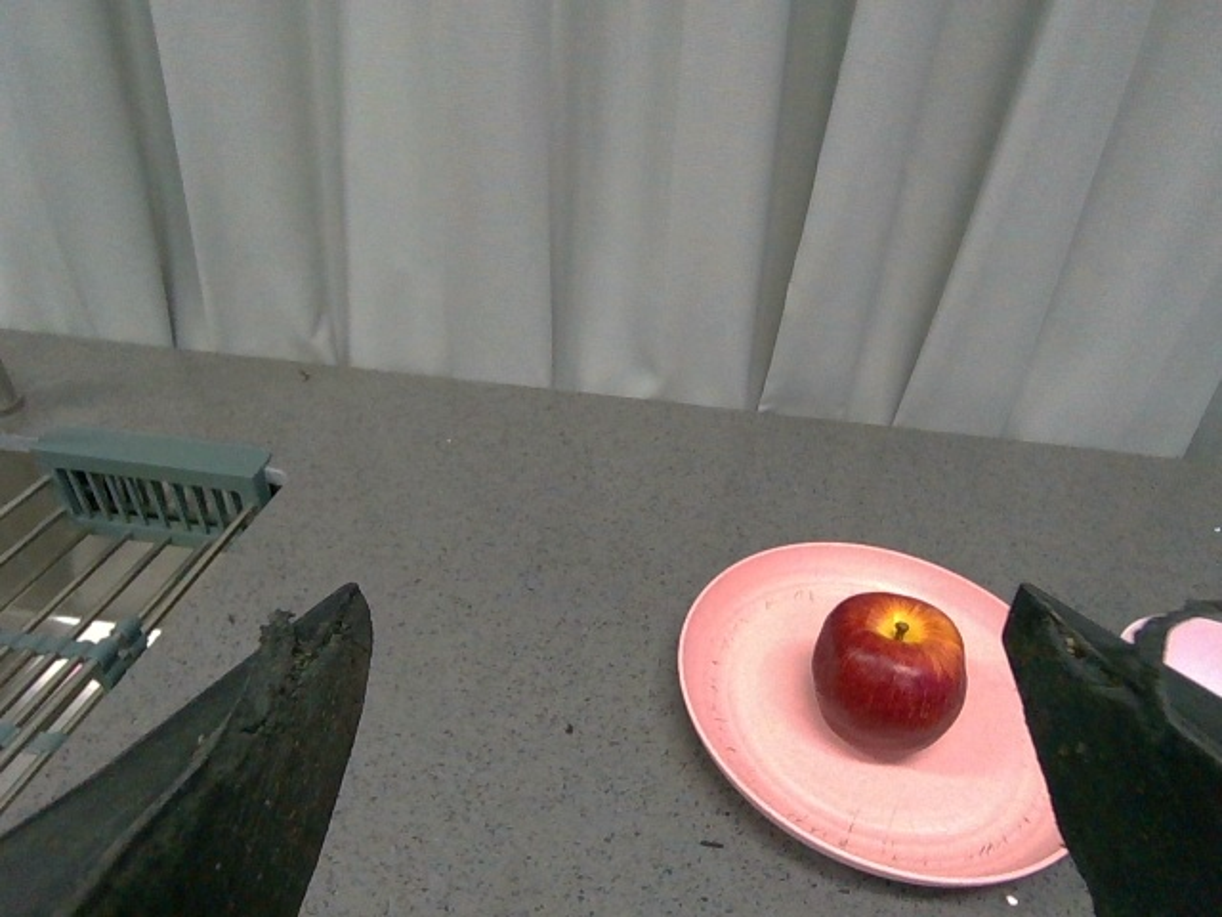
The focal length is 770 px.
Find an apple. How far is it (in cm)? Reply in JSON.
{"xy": [888, 669], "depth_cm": 36.7}
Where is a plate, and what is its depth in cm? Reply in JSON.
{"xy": [951, 816], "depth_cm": 37.9}
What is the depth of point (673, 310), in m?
0.681
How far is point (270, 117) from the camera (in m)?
0.639
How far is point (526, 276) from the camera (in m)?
0.682
